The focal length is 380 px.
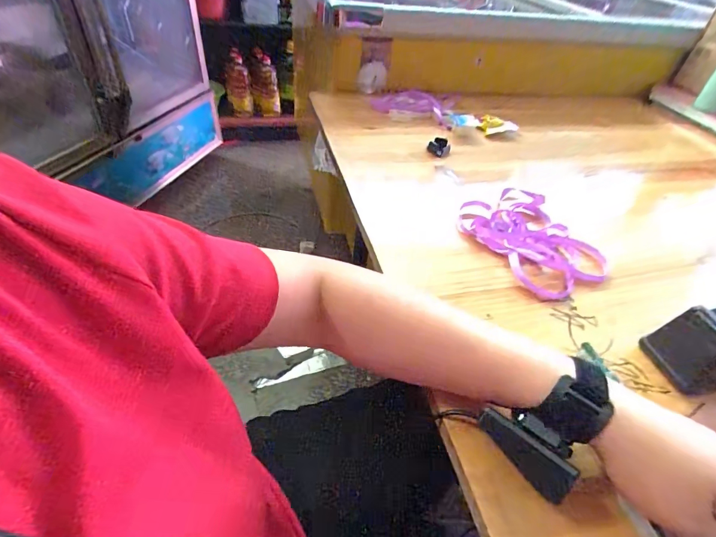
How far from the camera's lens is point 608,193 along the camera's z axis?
25.86 inches

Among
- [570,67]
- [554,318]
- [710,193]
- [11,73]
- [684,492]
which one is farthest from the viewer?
[11,73]

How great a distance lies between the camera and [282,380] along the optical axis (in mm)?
1126

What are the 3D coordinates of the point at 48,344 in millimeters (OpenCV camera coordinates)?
(-136, 33, 167)

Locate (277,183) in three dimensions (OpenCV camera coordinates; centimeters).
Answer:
(-42.7, -45.0, 202.8)

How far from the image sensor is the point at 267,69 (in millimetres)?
2096

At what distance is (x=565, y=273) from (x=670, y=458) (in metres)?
0.243

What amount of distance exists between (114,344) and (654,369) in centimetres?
43.8

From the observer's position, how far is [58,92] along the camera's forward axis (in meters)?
1.428

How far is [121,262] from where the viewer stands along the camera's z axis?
0.196 metres

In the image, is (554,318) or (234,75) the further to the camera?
(234,75)

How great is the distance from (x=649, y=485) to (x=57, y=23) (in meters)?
1.888

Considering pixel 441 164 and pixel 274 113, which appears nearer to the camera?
pixel 441 164

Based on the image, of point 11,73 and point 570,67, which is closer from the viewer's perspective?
point 570,67

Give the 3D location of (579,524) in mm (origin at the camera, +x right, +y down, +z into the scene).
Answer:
(153, 177, 264)

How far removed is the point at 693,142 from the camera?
31.02 inches

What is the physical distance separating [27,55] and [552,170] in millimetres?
1784

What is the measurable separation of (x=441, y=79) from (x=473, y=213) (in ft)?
2.020

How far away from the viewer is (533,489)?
27.5 cm

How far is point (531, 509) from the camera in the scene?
0.876 ft

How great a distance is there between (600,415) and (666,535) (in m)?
0.101

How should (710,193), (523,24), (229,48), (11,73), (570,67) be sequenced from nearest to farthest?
(710,193)
(523,24)
(570,67)
(11,73)
(229,48)

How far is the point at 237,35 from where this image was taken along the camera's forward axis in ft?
6.994
